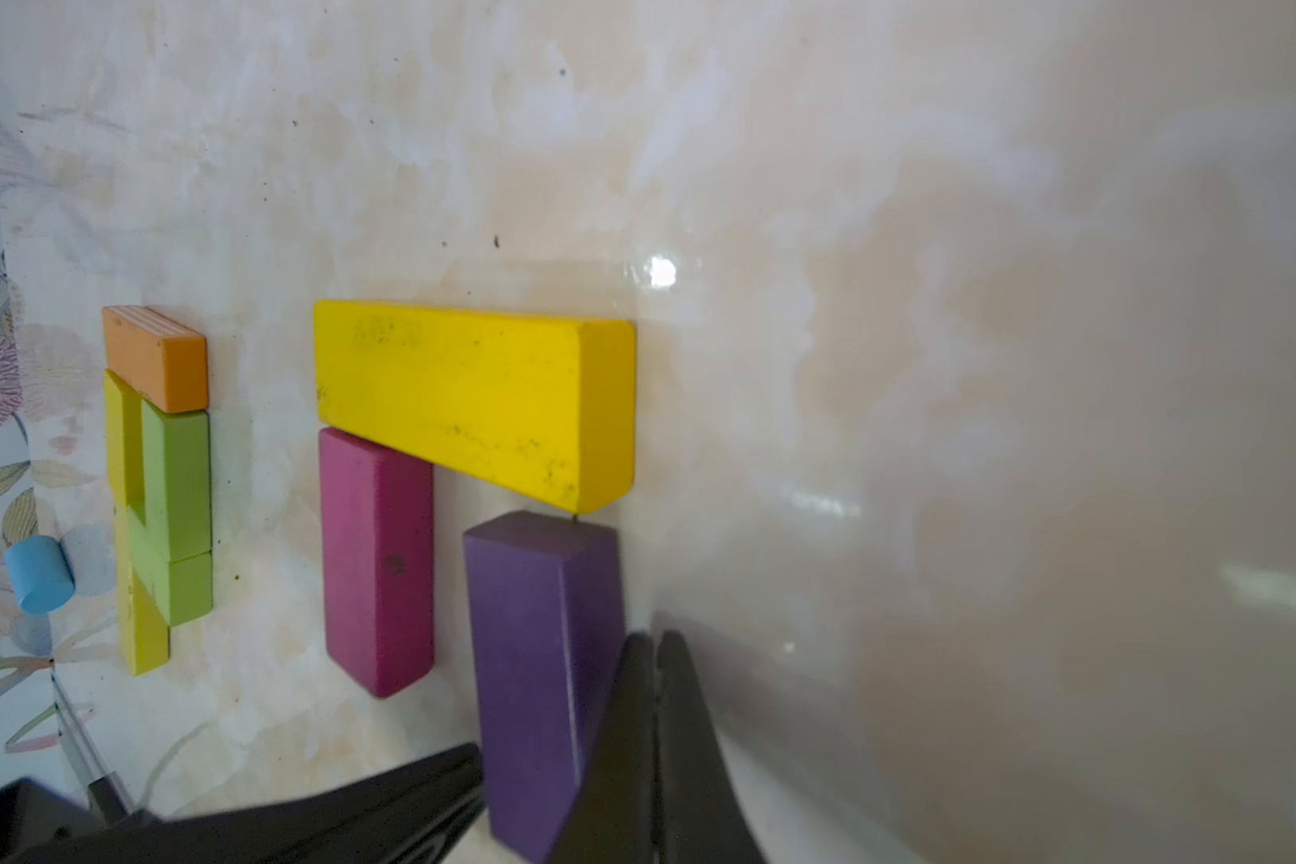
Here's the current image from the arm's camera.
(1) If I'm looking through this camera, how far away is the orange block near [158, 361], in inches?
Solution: approximately 8 in
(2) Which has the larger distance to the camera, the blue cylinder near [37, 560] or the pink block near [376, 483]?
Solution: the blue cylinder
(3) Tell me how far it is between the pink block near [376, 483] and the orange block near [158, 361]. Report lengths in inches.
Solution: approximately 6 in
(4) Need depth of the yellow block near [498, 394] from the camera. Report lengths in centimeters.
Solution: approximately 10 cm
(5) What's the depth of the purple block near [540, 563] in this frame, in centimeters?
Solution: approximately 9 cm
